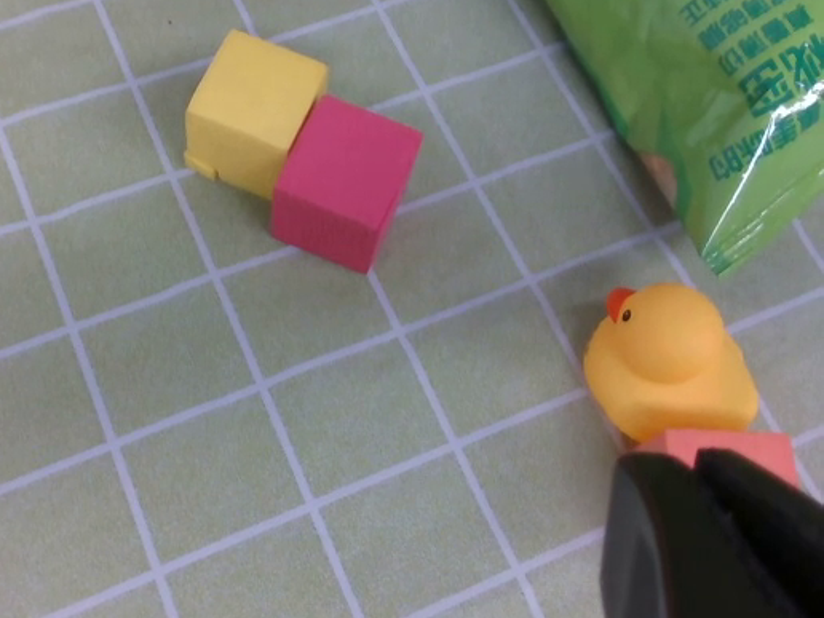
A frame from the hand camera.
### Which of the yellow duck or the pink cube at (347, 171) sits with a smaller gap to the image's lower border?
the yellow duck

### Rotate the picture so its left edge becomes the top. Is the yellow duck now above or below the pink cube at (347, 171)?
below

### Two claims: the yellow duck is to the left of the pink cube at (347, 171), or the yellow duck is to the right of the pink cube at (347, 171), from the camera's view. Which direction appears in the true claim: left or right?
right

